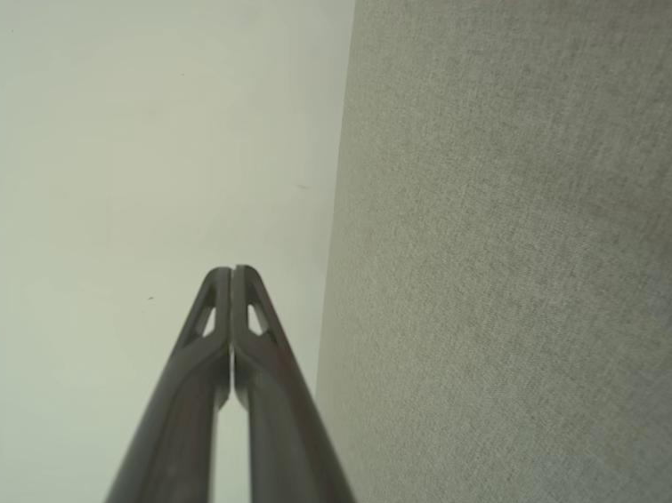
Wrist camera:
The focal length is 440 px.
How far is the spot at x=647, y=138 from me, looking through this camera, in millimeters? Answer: ~157 mm
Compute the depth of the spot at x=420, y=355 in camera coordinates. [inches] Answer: ~11.6 in
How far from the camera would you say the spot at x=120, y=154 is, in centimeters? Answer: ~54.5 cm
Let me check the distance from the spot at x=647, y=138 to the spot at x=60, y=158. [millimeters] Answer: ~580 mm
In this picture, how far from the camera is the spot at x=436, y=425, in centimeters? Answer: ~27.7 cm
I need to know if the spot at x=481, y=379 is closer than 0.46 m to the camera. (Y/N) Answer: Y
